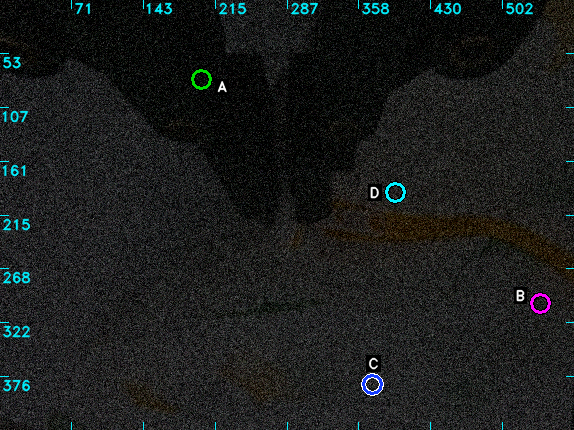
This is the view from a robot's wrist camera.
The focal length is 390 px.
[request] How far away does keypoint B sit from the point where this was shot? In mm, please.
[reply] 184
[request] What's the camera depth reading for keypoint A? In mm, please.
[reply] 65
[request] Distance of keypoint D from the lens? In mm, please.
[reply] 133
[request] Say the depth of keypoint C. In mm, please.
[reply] 243
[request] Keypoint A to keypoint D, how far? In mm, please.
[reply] 87
